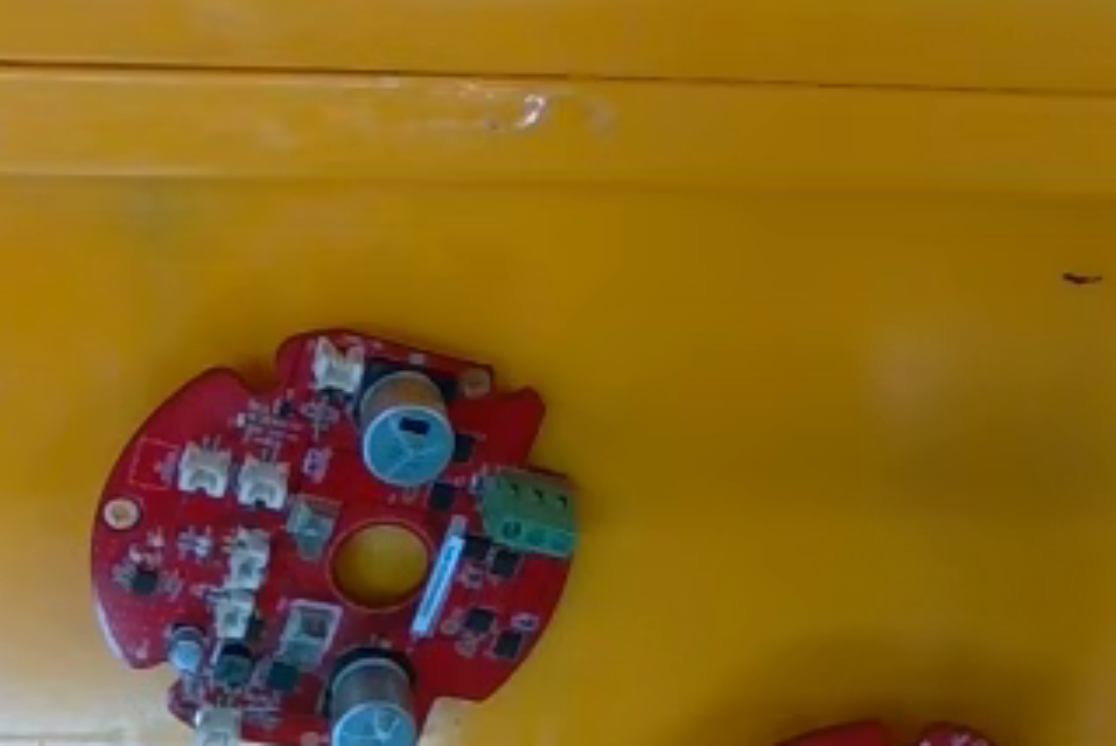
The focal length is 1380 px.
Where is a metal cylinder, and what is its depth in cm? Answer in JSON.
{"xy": [369, 705], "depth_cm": 26.2}
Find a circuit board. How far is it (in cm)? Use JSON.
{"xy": [229, 534], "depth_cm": 25.8}
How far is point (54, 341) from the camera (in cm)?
25.8
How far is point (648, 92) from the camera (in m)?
0.187
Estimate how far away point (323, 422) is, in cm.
25.5
